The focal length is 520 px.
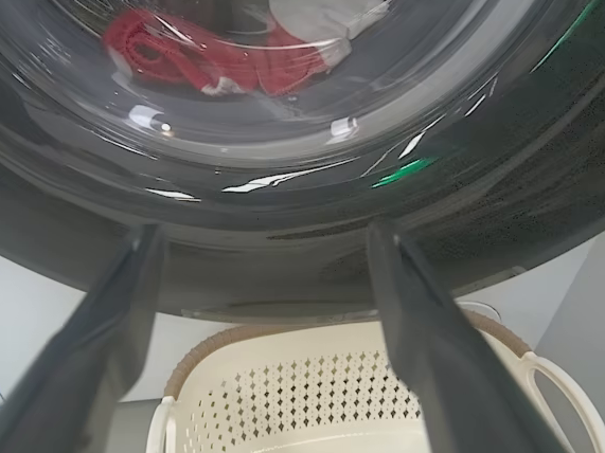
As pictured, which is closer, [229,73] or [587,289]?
[229,73]

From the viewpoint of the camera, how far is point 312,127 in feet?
1.060

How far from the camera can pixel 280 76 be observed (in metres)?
0.326

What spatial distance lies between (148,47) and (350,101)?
13.4 cm

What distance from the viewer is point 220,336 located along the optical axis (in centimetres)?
40.7

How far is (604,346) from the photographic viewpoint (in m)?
0.581

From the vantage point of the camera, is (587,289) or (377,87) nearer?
(377,87)

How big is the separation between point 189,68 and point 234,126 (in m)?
0.049

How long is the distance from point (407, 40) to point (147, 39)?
0.164 m

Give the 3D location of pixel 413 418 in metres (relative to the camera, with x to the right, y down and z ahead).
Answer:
(0.101, 0.174, 0.506)

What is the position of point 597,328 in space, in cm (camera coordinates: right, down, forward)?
(32.1, 11.0, 59.8)

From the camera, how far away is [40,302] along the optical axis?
375mm

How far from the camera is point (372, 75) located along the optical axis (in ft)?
1.048

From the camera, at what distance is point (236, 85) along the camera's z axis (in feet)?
1.066

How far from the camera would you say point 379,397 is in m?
0.491

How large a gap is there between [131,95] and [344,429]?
35.3 cm

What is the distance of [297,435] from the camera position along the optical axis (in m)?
0.489

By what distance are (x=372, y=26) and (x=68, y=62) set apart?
192 millimetres

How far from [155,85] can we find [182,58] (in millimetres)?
25

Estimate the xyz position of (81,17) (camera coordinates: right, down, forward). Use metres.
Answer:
(-0.136, -0.128, 0.293)
